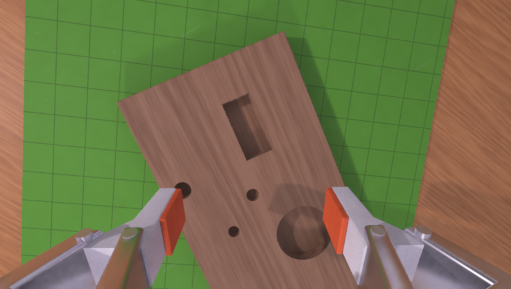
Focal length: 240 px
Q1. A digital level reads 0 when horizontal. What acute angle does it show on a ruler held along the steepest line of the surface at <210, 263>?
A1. Roughly 0 degrees

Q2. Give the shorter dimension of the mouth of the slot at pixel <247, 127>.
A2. Roughly 0.7in

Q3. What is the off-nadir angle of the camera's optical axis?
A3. Roughly 8 degrees

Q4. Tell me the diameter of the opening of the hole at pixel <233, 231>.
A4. Roughly 0.3in

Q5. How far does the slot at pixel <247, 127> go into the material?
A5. Roughly 0.3in

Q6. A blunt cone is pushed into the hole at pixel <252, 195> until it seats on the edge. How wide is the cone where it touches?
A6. Roughly 0.3in

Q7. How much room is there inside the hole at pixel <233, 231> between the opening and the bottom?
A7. Roughly 0.2in

